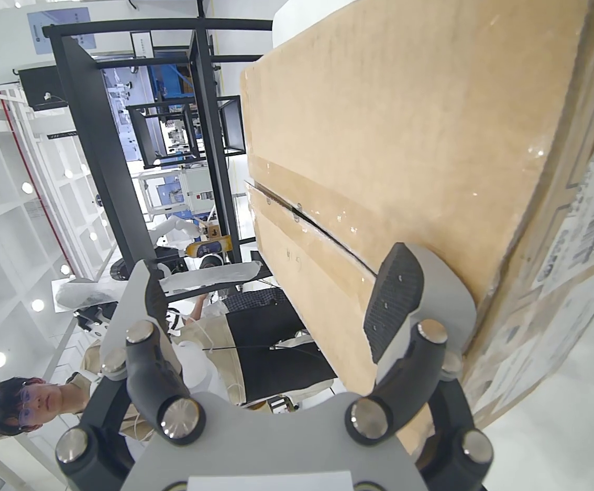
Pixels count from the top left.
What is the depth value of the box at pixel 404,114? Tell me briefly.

Somewhere near 0.101 m.

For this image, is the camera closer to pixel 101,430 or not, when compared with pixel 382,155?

Yep

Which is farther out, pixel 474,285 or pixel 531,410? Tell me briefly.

Looks like pixel 531,410.

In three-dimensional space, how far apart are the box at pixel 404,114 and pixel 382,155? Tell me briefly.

That's roughly 0.020 m.

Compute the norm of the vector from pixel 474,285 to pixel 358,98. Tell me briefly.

Around 0.097 m, point to point.

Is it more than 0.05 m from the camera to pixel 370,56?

Yep

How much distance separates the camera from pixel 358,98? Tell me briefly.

0.122 m or so.

